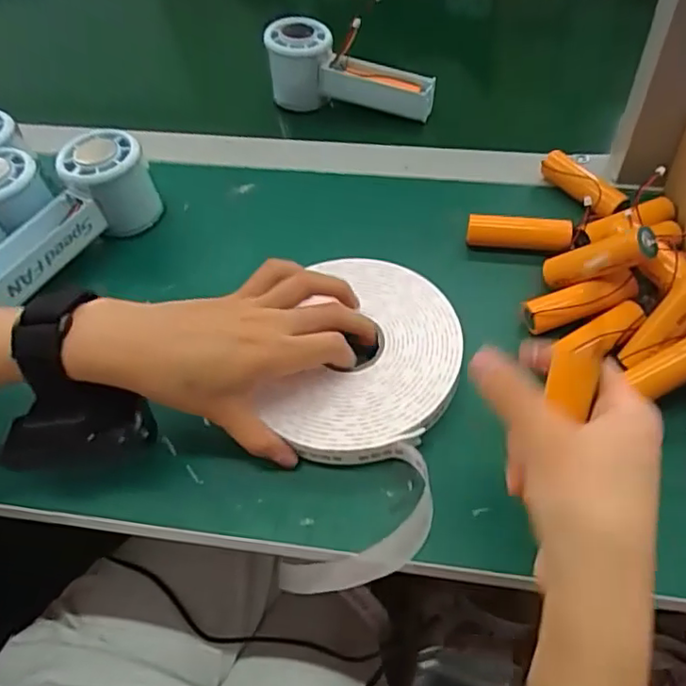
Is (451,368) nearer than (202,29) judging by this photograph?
Yes

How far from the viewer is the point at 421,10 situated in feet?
2.30

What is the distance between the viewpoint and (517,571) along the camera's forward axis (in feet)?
0.95

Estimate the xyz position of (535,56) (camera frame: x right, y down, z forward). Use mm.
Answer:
(242, -358, 712)

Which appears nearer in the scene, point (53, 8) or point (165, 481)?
point (165, 481)

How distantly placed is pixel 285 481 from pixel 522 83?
655mm

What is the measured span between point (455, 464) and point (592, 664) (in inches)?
5.44

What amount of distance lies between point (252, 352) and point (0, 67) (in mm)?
1150

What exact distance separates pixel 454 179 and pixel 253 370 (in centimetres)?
25.4

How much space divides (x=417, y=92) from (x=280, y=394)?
0.30 m

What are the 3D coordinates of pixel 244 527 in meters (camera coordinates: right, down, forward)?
(-0.052, 0.099, 0.319)

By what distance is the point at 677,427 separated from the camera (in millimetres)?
320

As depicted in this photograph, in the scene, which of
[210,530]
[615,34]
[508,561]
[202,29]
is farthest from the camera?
[202,29]

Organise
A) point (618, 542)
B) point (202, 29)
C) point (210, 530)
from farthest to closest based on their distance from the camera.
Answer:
point (202, 29)
point (210, 530)
point (618, 542)

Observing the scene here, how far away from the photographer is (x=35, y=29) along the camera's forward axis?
42.01 inches

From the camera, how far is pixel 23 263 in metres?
0.40

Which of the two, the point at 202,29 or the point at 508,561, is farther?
the point at 202,29

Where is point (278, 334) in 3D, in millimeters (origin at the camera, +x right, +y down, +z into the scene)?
(-33, -4, 314)

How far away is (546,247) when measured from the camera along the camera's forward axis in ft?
1.31

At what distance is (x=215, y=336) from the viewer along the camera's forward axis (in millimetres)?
306

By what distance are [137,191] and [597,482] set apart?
37.4 cm

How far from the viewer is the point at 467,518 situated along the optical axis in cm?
30.9

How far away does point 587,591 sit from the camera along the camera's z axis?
200 millimetres
